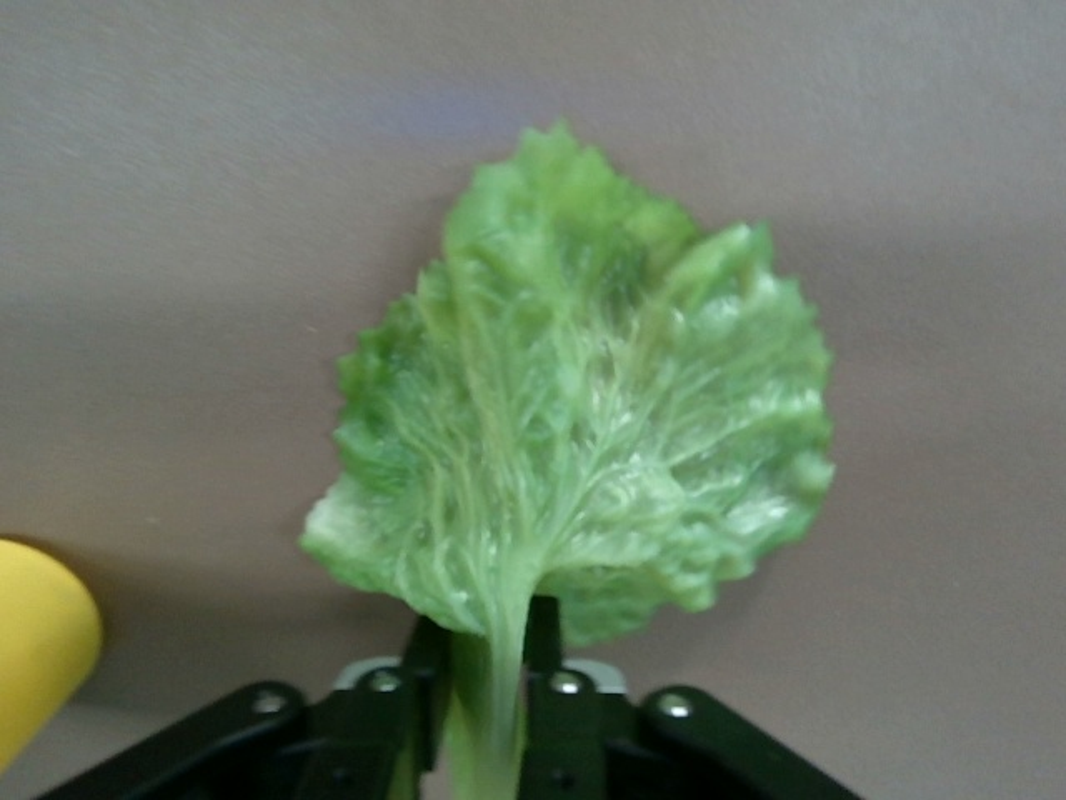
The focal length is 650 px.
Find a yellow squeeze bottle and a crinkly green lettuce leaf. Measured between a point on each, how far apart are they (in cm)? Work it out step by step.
Yellow squeeze bottle: pixel (32, 650), depth ≈ 13.8 cm
Crinkly green lettuce leaf: pixel (582, 419), depth ≈ 12.4 cm
Difference across the image ≈ 12.8 cm
Depth difference = 13.8 - 12.4 = 1.4 cm
Distance = √(difference across the image² + depth difference²) = √(12.8² + 1.4²) = 12.9 cm
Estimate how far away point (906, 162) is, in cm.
13.7
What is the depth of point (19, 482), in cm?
15.1
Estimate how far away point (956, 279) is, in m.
0.145
